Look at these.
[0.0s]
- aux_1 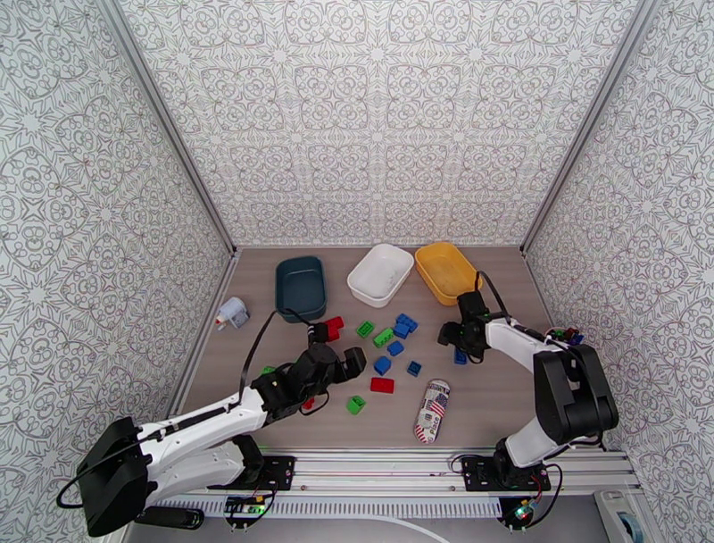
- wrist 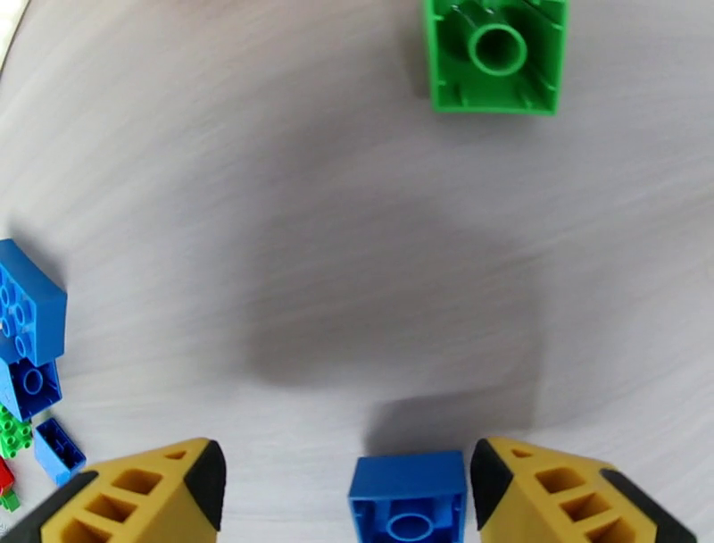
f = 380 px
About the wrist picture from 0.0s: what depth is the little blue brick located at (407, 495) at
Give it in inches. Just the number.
3.3
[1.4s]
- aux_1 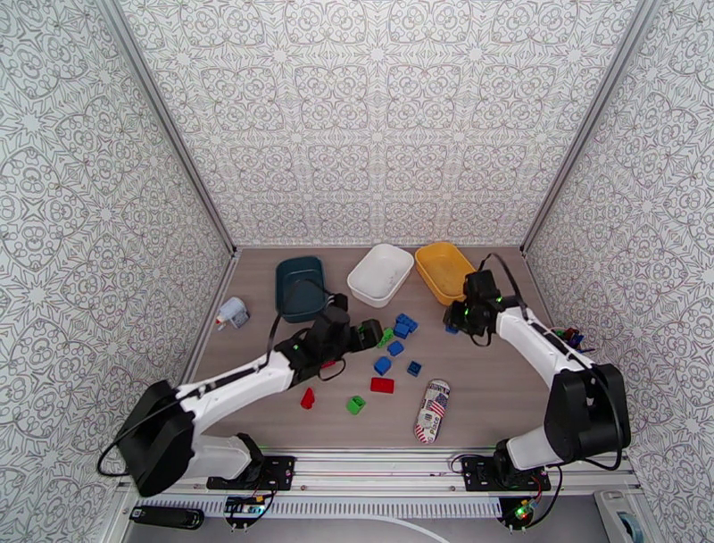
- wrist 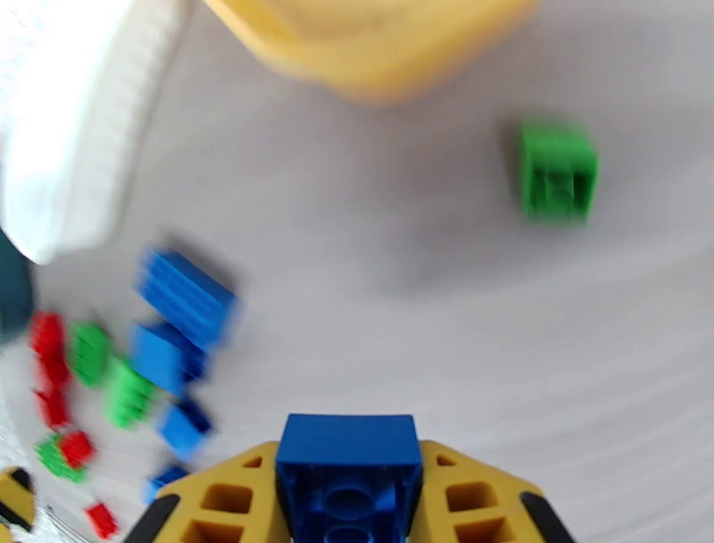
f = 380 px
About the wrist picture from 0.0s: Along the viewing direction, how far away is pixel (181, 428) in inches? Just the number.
4.6
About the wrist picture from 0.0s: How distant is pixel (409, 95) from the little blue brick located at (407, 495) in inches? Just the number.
4.0
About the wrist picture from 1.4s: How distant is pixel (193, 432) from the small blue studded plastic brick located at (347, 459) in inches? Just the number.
7.1
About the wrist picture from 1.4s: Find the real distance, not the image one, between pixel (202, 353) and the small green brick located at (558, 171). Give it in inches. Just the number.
8.2
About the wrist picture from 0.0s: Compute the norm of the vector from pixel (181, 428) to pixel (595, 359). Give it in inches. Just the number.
5.5
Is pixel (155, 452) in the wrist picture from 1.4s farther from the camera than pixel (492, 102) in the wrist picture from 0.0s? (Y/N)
Y.
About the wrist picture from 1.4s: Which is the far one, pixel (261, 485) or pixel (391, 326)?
pixel (391, 326)
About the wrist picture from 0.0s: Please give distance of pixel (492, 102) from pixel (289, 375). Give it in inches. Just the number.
3.6
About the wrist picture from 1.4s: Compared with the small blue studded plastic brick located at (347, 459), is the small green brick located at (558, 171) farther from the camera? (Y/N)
Y.
